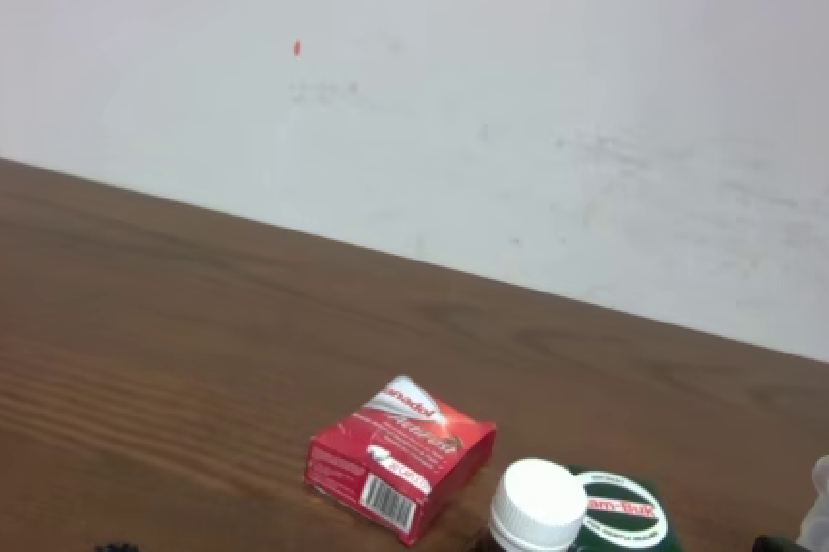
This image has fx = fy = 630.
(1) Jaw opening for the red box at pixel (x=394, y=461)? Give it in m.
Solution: My estimate is 0.071 meters.
